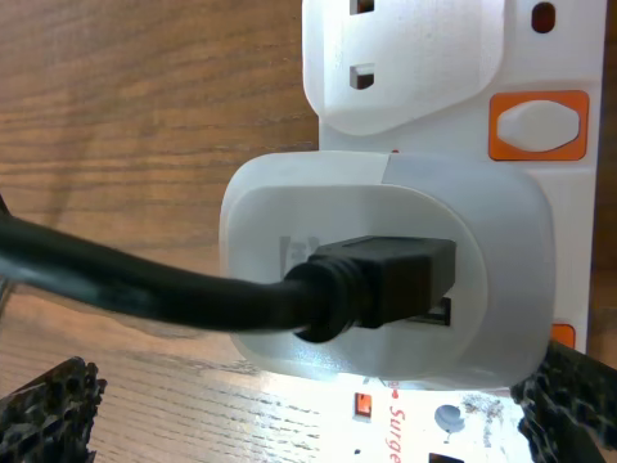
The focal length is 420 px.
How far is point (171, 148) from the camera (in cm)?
16.8
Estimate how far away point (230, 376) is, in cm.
16.6
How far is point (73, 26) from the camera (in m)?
0.183
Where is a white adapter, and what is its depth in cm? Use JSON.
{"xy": [454, 82], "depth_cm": 9.6}
